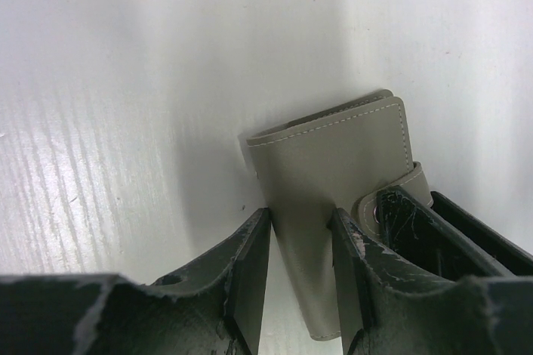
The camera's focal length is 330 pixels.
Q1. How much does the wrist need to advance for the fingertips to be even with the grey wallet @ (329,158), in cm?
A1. 1.9

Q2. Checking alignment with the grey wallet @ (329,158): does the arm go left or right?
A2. right

